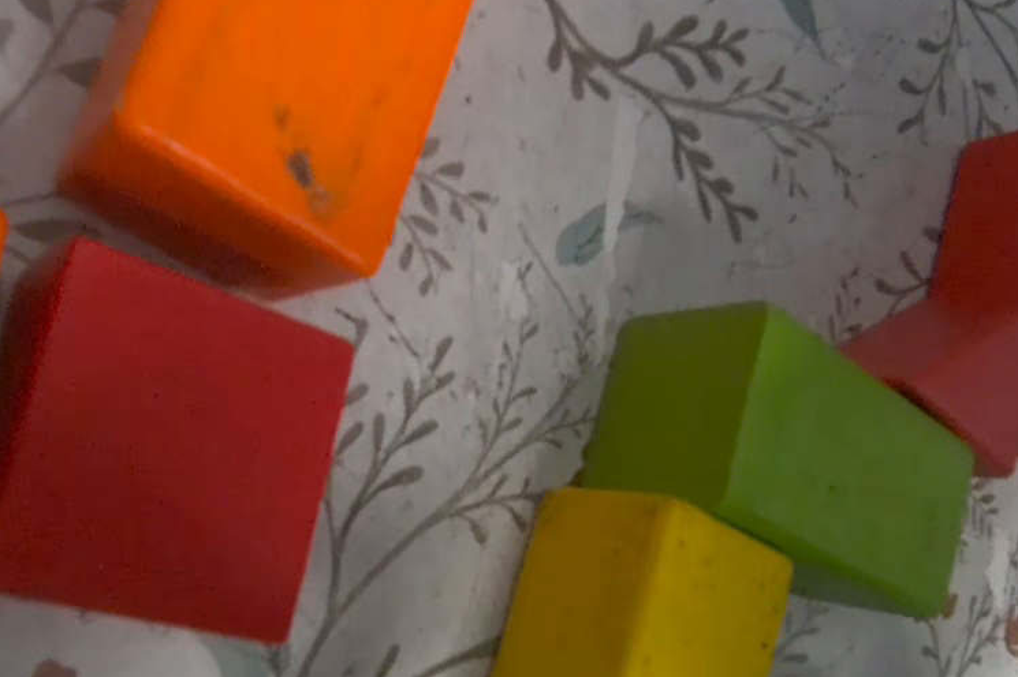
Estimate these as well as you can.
[request] How long is the green block at x=748, y=426 in reality, in cm? No need to be exact.
[reply] 7 centimeters
[request] need width of the green block at x=748, y=426
(Unit: cm) No need to be exact.
[reply] 3 centimeters
[request] Which of the two, the red cube at x=166, y=399 or the green block at x=748, y=426, is further from the camera?
[reply] the green block
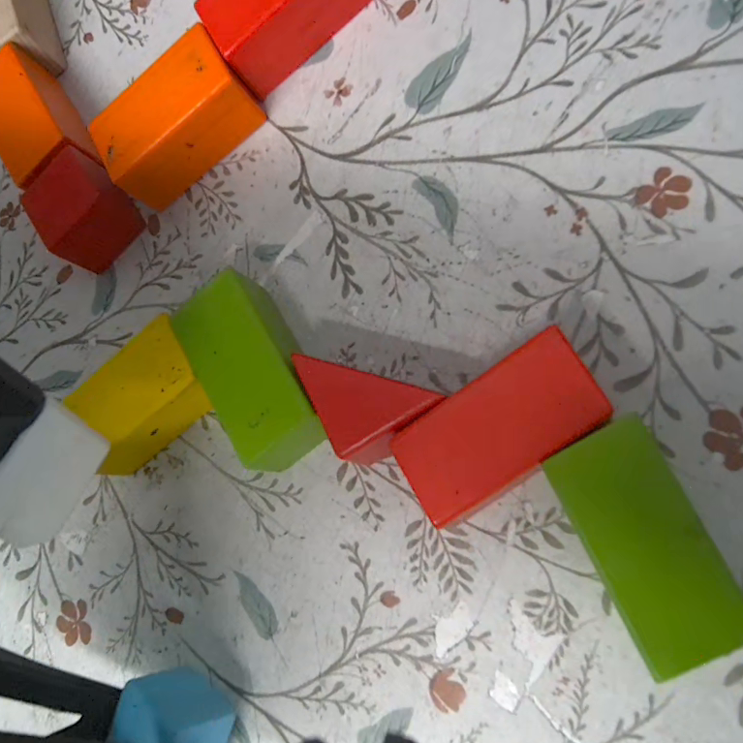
[request] Which of the two, the green block at x=677, y=598 or the blue block at x=173, y=711, is further from the camera?
[reply] the blue block
